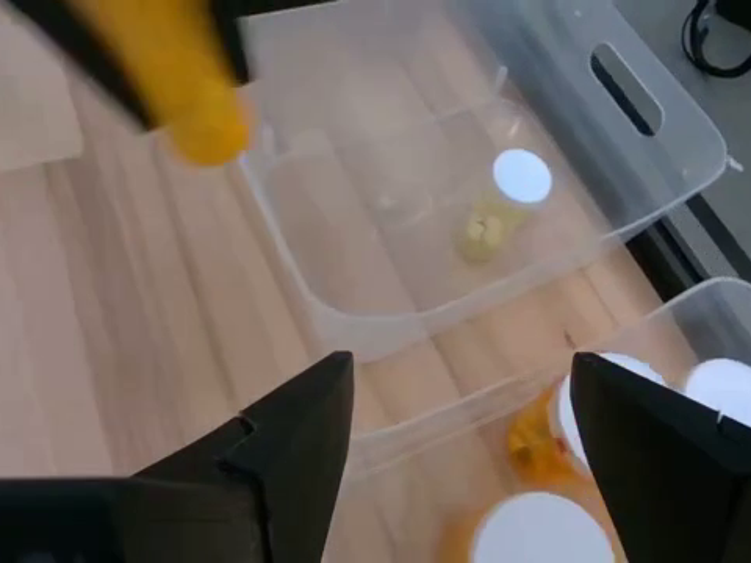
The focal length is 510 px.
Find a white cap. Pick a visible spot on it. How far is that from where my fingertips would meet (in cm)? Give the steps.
Where the fingertips would meet: at (471, 371), depth ≈ 10.9 cm
White cap: at (537, 529), depth ≈ 15.1 cm
Ahead = object depth − fingertip depth = 15.1 − 10.9 = 4.2 cm
Right of the fingertips ≈ 2.4 cm
Down from the fingertips ≈ 5.5 cm
Total distance = √(ahead² + right² + down²) = √(4.2² + 2.4² + 5.5²) = 7.3 cm
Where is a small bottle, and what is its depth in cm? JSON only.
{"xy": [515, 194], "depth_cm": 21.2}
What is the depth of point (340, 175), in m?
0.28
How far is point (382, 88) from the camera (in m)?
0.31
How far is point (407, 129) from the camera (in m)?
0.30
